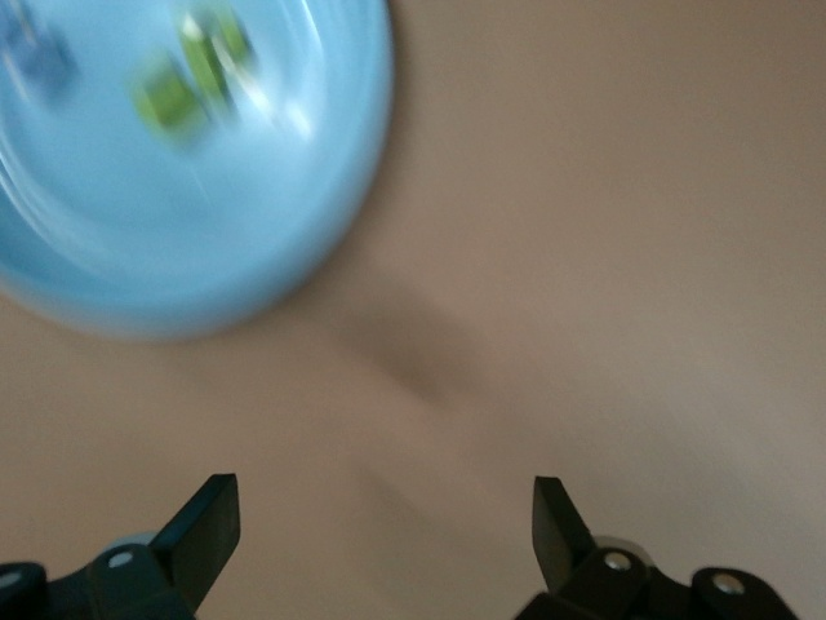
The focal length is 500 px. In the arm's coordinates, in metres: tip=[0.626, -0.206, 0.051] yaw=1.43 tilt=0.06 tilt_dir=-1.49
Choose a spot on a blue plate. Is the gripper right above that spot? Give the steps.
Blue plate: at (138, 235)
Where the gripper would land: (401, 443)
Gap right in the image ≈ -0.107 m
Gap up in the image ≈ 0.093 m
Image right, in the arm's axes = (cos(yaw), sin(yaw)) = (cos(1.43), sin(1.43)) = (0.140, 0.990)
Image up, in the arm's axes = (-sin(yaw), cos(yaw)) = (-0.990, 0.140)
Move = gap right × image right + gap up × image up = -0.107 × (0.140, 0.990) + 0.093 × (-0.990, 0.140) = (-0.107, -0.093) m
New position = tip + move = (0.626, -0.206) + (-0.107, -0.093) = (0.519, -0.299) m
Length of the move = √((-0.107)² + (-0.093)²) = 0.142 m
Lined up (within 0.02 m)? 0.142 ≥ 0.02, so no
